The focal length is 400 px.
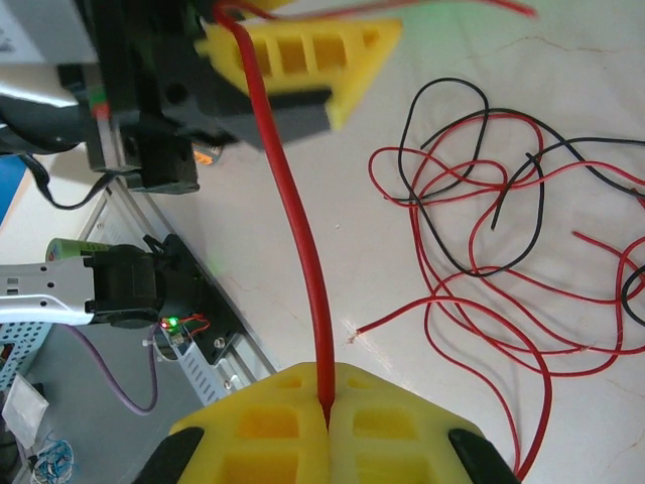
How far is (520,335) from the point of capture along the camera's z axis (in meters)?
0.321

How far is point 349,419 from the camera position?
2.67 inches

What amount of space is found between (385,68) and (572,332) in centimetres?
31.0

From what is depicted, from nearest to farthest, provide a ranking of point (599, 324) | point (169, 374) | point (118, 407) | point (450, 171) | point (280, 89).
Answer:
1. point (280, 89)
2. point (599, 324)
3. point (450, 171)
4. point (169, 374)
5. point (118, 407)

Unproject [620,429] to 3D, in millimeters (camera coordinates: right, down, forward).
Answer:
(213, 133, 279)

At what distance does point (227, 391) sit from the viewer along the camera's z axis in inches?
19.24

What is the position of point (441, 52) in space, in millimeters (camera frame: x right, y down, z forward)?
(120, -188, 391)

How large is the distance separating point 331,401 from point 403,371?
32.1cm

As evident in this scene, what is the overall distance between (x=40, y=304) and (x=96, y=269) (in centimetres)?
5.7

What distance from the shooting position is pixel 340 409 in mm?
70

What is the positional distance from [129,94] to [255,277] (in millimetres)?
391

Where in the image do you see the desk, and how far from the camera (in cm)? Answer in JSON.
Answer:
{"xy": [574, 71], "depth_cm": 32.4}

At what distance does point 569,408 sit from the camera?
29.6 cm

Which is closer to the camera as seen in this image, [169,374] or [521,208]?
[521,208]

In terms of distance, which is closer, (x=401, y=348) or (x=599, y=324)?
(x=599, y=324)

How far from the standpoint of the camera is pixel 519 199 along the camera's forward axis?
1.098 ft

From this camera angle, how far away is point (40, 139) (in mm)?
140

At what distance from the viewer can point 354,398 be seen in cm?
7.4
